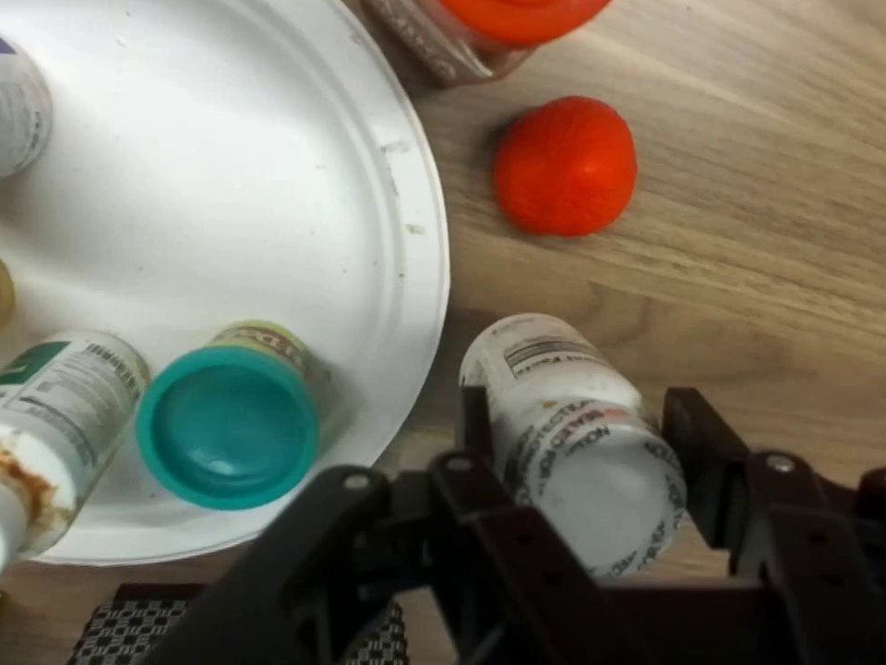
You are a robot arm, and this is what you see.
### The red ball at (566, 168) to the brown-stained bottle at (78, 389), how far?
As the crow flies, the red ball to the brown-stained bottle is 15.5 cm.

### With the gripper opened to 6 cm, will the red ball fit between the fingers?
Yep.

